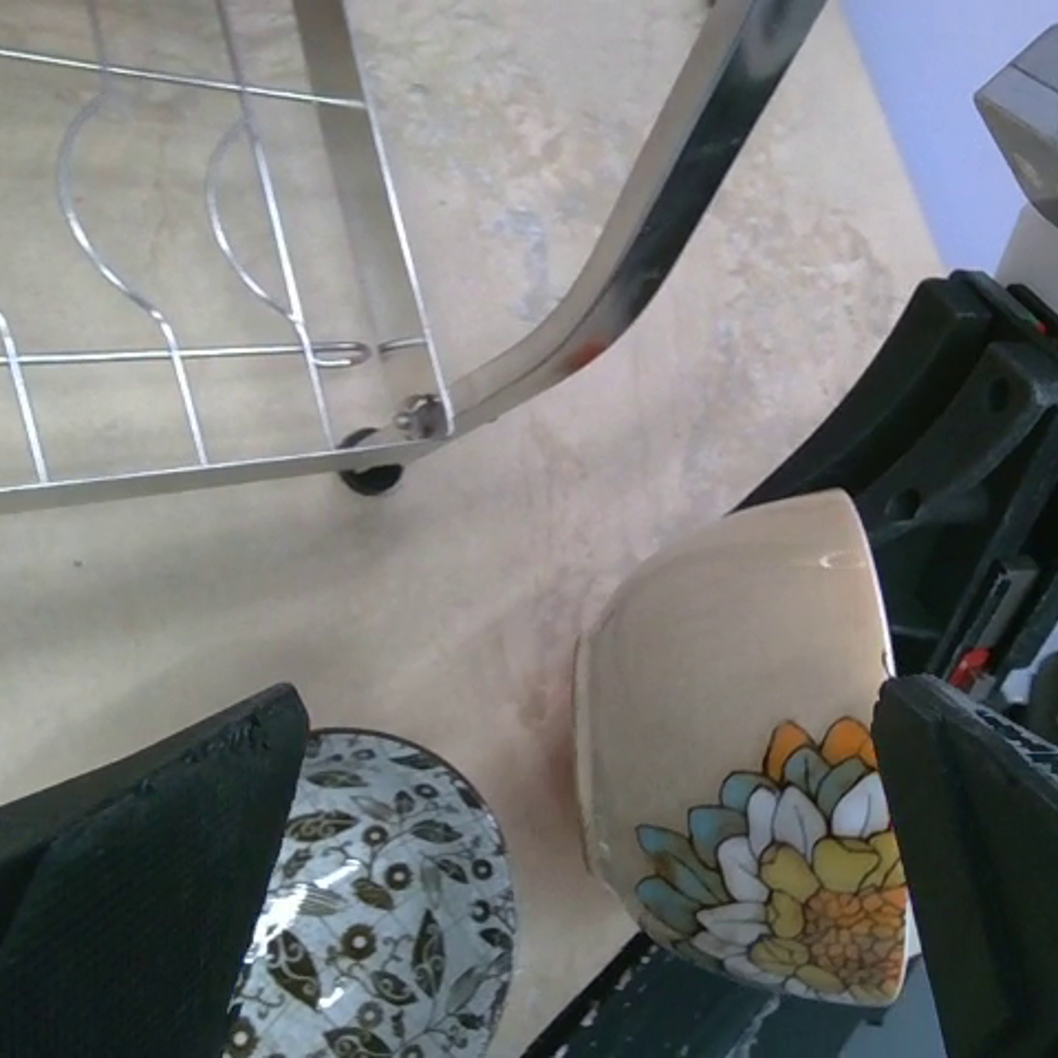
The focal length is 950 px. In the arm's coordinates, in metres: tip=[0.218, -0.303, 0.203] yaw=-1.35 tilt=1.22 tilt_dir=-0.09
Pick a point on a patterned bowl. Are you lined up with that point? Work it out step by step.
Patterned bowl: at (378, 959)
Where the gripper would land if lowered vertically: (214, 747)
Offset right in the picture ≈ 0.052 m
Offset up in the picture ≈ -0.063 m
Picture right, in the arm's axes = (cos(yaw), sin(yaw)) = (cos(-1.35), sin(-1.35)) = (0.219, -0.976)
Picture up, in the arm's axes = (-sin(yaw), cos(yaw)) = (0.976, 0.219)
Move = offset right * picture right + offset up * picture up = 0.052 * (0.219, -0.976) + (-0.063) * (0.976, 0.219) = (-0.050, -0.065) m
Target = tip + move = (0.218, -0.303) + (-0.050, -0.065) = (0.168, -0.368) m
Distance to move = sqrt((-0.050)^2 + (-0.065)^2) = 0.082 m
Lined up (within 0.02 m)? 0.082 >= 0.02, so no
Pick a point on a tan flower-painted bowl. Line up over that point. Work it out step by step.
Tan flower-painted bowl: at (735, 644)
Where the gripper would land if lowered vertically: (214, 747)
Offset right in the picture ≈ 0.036 m
Offset up in the picture ≈ 0.013 m
Picture right, in the arm's axes = (cos(yaw), sin(yaw)) = (cos(-1.35), sin(-1.35)) = (0.219, -0.976)
Picture up, in the arm's axes = (-sin(yaw), cos(yaw)) = (0.976, 0.219)
Move = offset right * picture right + offset up * picture up = 0.036 * (0.219, -0.976) + 0.013 * (0.976, 0.219) = (0.021, -0.032) m
Target = tip + move = (0.218, -0.303) + (0.021, -0.032) = (0.239, -0.335) m
Distance to move = sqrt(0.021^2 + (-0.032)^2) = 0.038 m
Already lined up (within 0.02 m)? 0.038 >= 0.02, so no
